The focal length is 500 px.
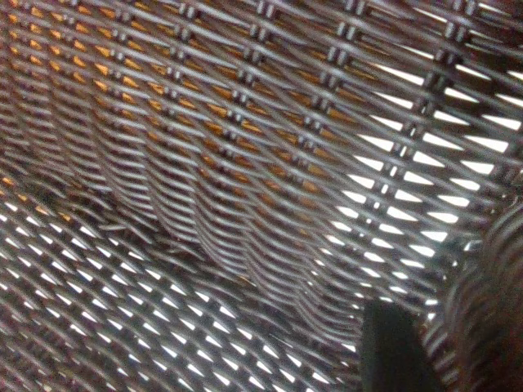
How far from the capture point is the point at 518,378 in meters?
0.116
